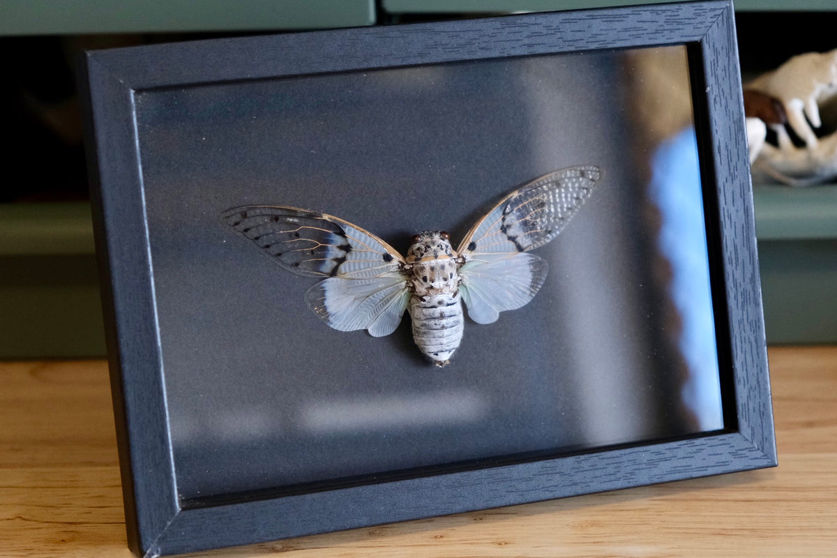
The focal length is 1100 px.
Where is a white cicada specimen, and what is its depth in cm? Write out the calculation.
Position in the image: (426, 260)
Opposite edges: (231, 227), (563, 227)
Span in pixels = 563 - 231 = 332 px
True span ≈ 8.3 cm
Depth = focal length · true span / span in pixels = 1100 · 8.3 / 332 = 27.5 cm
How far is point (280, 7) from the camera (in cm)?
29.1
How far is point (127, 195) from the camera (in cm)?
25.8
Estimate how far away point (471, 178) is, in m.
0.280
